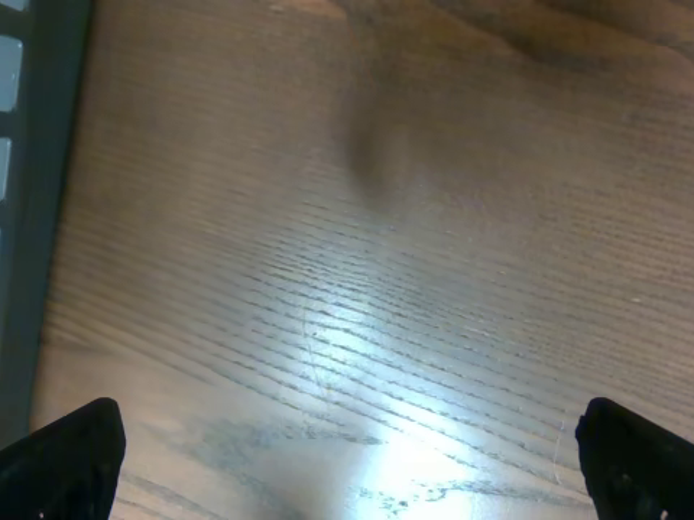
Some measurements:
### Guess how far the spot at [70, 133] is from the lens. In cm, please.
22.4 cm

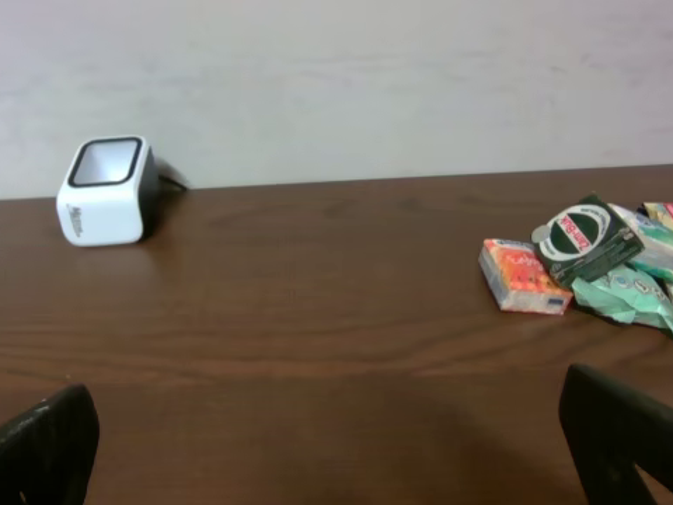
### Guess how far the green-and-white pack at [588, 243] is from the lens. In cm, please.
35.1 cm

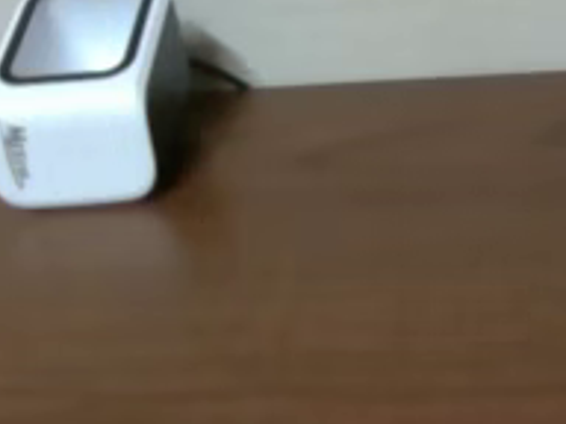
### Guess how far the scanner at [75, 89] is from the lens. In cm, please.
50.6 cm

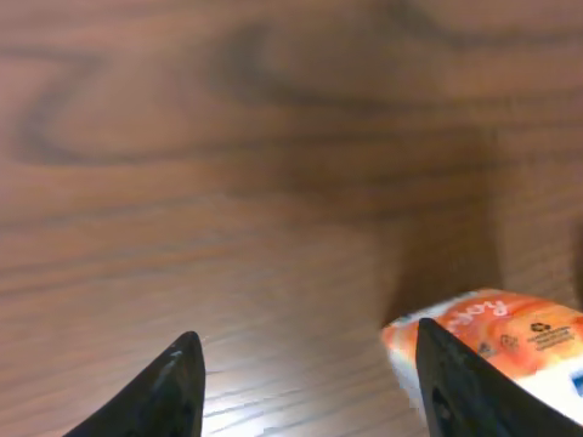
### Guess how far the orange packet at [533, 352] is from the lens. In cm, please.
11.5 cm

